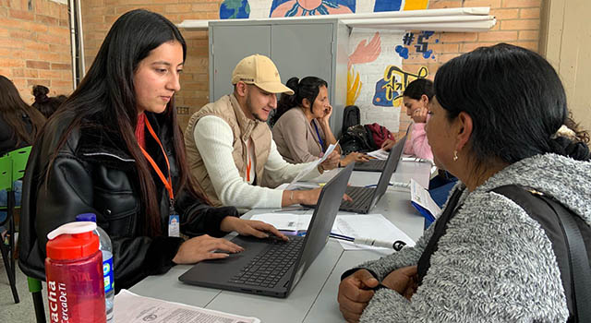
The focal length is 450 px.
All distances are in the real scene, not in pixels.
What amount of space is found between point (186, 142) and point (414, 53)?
3.17 m

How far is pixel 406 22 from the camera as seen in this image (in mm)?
4402

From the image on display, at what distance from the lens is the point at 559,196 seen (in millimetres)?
699

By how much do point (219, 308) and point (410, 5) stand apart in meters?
4.26

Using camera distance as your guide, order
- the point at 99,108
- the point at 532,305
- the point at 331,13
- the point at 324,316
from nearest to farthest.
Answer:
the point at 532,305, the point at 324,316, the point at 99,108, the point at 331,13

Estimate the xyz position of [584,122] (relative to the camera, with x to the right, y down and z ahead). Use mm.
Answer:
(2684, -365, 4141)

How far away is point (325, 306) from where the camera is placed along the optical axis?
101cm

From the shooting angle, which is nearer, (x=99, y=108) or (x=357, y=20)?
(x=99, y=108)

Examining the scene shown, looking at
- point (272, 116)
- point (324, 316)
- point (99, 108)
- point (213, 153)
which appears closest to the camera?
point (324, 316)

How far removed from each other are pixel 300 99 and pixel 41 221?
2.67 m

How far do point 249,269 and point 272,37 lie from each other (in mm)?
3584

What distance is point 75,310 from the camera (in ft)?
2.21

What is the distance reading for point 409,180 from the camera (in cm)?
251

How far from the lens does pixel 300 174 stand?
197 centimetres

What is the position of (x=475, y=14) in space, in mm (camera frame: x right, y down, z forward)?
(1688, -1384, 4184)

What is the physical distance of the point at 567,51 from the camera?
403cm

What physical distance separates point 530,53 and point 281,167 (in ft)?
6.17

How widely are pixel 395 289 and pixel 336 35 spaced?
354 centimetres

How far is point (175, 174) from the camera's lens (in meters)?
1.56

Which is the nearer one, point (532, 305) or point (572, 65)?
point (532, 305)

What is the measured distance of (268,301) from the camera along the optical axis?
1010 millimetres

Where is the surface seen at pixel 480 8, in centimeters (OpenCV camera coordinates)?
(173, -143, 416)

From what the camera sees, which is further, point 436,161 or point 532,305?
point 436,161
